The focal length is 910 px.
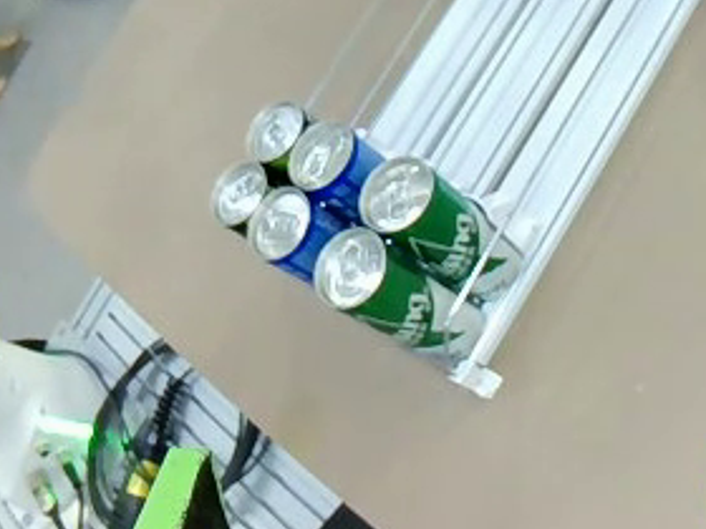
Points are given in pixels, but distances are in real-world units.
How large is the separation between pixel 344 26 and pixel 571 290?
38.1 centimetres

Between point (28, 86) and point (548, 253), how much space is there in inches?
112.52

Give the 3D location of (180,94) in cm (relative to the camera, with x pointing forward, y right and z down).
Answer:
(98.3, -19.1, -18.2)

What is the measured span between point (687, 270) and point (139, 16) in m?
0.777

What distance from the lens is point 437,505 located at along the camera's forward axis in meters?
0.627

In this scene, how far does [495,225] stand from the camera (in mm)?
670

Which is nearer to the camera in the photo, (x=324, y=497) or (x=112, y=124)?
(x=324, y=497)

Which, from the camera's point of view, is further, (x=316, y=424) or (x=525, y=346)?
(x=316, y=424)

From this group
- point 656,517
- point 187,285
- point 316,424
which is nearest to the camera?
point 656,517

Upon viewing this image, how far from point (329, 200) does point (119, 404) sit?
1.817 feet

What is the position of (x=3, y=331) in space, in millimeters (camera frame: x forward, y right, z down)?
(2652, -1057, 214)

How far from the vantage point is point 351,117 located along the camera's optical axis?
81.1 centimetres

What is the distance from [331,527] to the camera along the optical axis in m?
0.835

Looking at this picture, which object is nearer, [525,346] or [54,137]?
[525,346]

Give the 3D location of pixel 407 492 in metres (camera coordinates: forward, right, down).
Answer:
(0.645, 0.036, 0.163)

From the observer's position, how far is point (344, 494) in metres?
0.674

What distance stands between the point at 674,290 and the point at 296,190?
25.8cm

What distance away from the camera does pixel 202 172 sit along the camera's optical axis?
0.907 metres

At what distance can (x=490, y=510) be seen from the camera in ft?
1.978

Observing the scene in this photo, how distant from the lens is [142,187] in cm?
95.8

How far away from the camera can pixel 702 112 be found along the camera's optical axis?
0.610m

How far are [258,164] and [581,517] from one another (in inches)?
13.21

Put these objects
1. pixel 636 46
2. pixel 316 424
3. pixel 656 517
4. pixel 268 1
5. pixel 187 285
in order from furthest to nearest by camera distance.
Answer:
pixel 268 1
pixel 187 285
pixel 316 424
pixel 636 46
pixel 656 517
